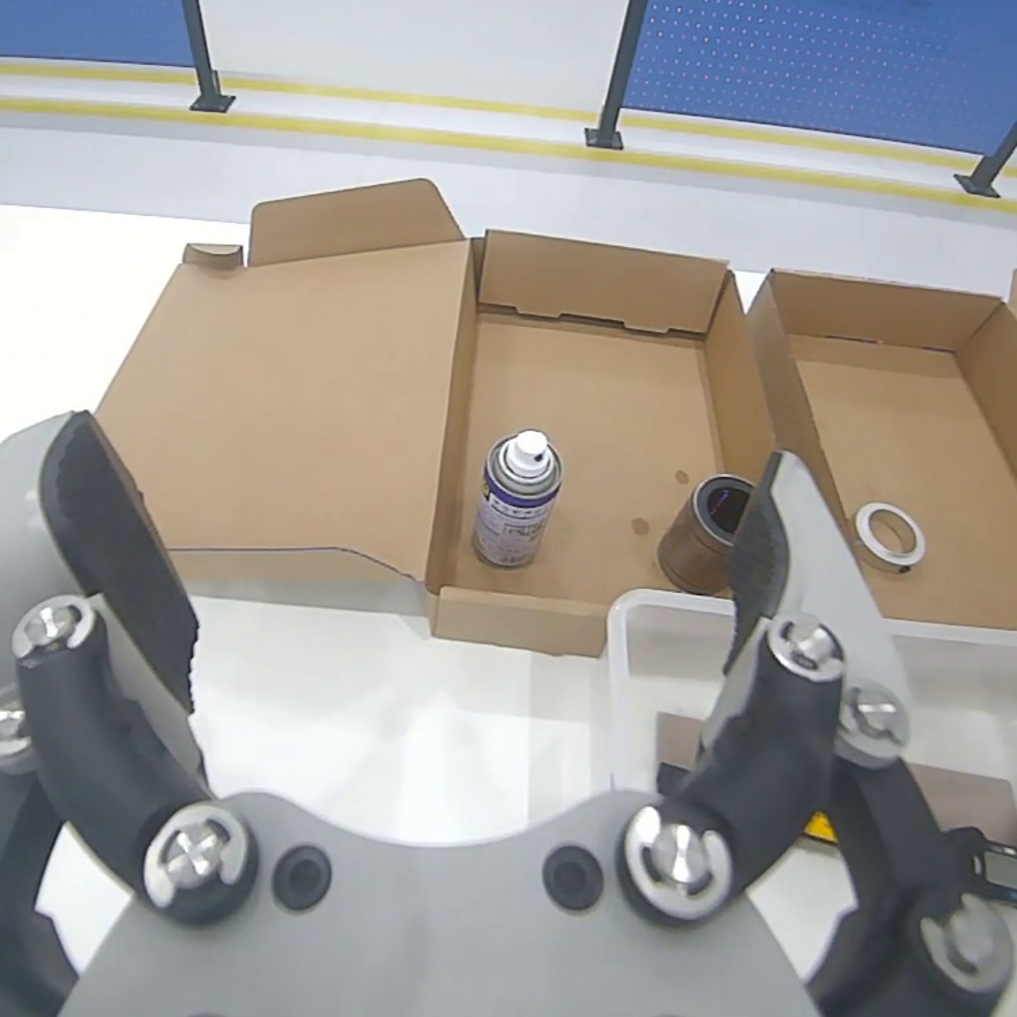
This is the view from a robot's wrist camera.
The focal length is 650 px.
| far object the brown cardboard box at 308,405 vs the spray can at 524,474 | brown cardboard box |
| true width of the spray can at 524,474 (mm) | 41 |
